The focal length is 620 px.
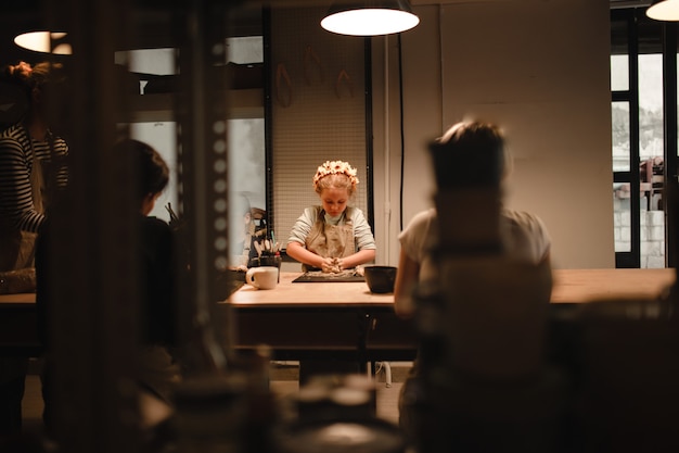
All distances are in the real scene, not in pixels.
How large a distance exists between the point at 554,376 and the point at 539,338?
48 mm

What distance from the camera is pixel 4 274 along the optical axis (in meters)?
2.69

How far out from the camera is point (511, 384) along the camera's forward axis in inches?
27.0

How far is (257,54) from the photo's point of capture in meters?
5.43

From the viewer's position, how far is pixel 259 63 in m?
5.27

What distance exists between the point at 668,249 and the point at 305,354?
3566mm

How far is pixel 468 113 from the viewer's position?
5016mm

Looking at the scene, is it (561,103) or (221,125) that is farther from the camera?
(561,103)

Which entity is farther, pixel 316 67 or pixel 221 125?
pixel 316 67

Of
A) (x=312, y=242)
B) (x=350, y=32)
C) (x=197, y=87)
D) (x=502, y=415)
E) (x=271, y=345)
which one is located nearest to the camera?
(x=502, y=415)

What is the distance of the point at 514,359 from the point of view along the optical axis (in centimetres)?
69

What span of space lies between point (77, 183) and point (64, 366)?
208 mm

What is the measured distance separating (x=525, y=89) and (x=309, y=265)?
7.61 feet

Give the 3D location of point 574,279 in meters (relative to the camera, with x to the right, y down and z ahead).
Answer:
(1.19, 0.27, 3.16)

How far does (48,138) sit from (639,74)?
523cm

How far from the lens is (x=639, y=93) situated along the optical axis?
212 inches

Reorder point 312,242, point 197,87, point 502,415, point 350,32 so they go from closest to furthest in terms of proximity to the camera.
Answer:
point 502,415 < point 197,87 < point 350,32 < point 312,242

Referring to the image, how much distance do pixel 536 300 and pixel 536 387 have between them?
10 centimetres

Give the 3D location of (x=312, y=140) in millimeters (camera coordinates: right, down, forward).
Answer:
(-219, -706, 5133)

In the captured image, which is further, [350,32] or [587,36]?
[587,36]

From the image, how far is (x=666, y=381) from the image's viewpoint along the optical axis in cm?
77

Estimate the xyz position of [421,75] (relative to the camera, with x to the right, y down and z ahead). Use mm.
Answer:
(676, -1244, 5141)

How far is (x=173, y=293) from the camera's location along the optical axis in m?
1.85
